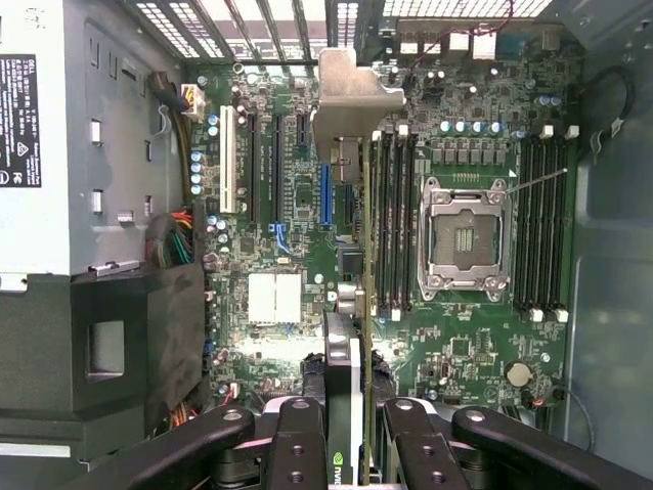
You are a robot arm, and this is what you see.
Question: What's the 3D distance point 37,384 to point 107,396 (millimetres)?
Answer: 34 mm

Question: Of point 107,396 and point 588,215, which one is farther from the camera?
Answer: point 588,215

Question: Tell me the distance from the viewpoint to point 473,235. (in millimetres)
Answer: 335 mm

Question: From this vantage point, how far off is point 73,53 (millimetres)?
Answer: 203 mm

Question: Checking: how far is point 250,103 from my camera right now (millimetres)?
Answer: 335 mm

Question: i need the depth for point 218,371
(in millimetres)
Answer: 350 mm

Question: What's the camera's distance to point 37,384 (millimetres)?
Answer: 203 mm

